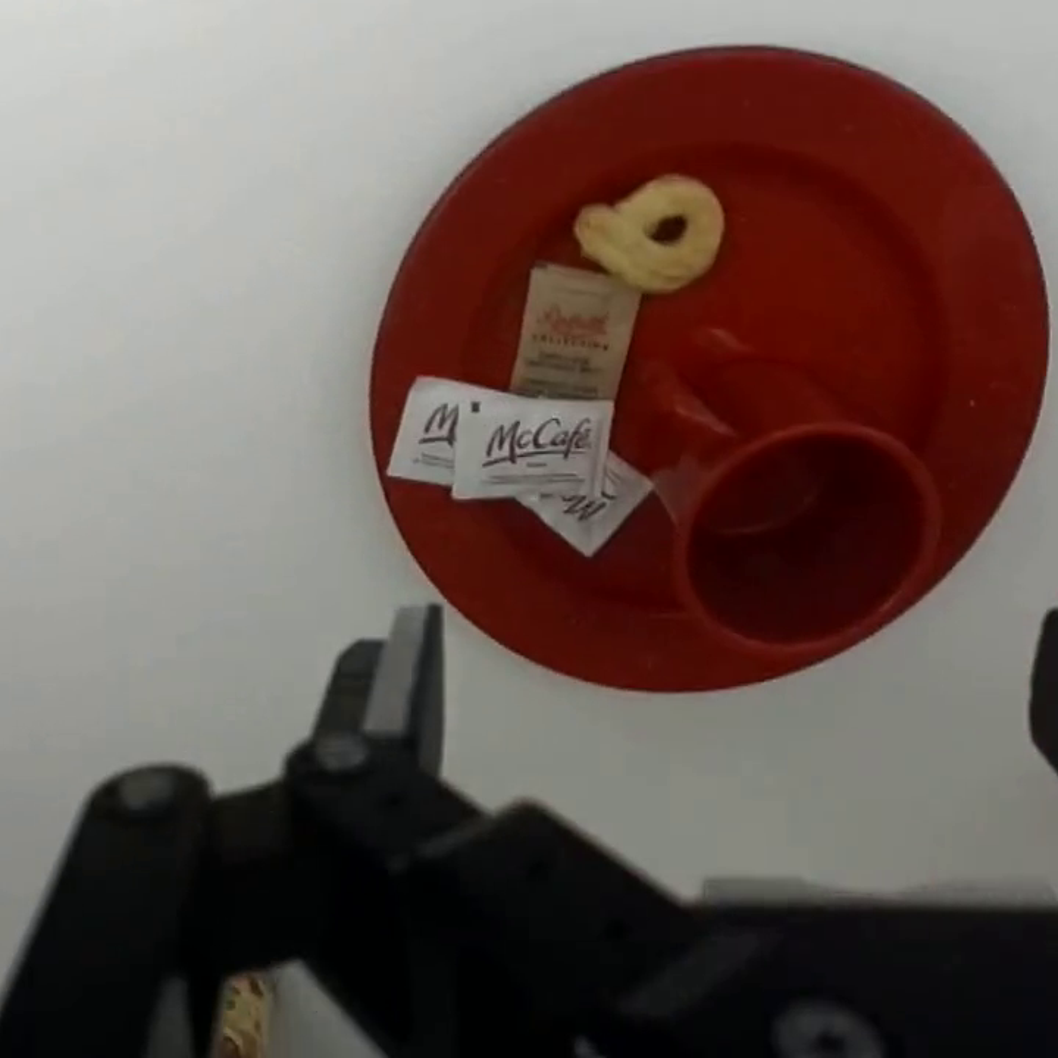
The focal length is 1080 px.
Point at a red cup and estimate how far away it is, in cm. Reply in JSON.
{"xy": [801, 513], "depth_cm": 45.3}
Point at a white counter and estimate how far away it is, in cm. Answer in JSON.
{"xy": [31, 366], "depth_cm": 40.8}
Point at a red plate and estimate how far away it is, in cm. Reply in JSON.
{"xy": [853, 252], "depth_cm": 40.4}
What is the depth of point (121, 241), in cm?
39.0
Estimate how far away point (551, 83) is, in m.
0.375
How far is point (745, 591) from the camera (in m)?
0.424
